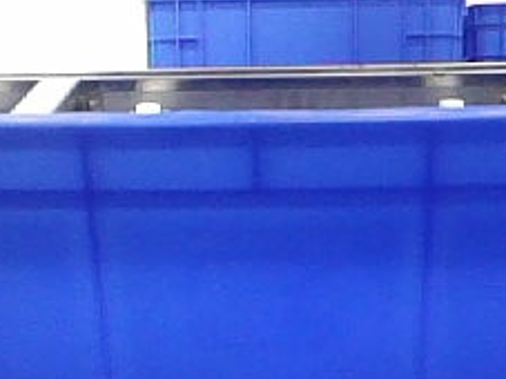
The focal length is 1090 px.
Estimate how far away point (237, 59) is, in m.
1.360
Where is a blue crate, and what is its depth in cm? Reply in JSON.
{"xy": [388, 16], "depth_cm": 134.0}
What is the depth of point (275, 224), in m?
0.438
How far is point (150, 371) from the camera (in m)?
0.471
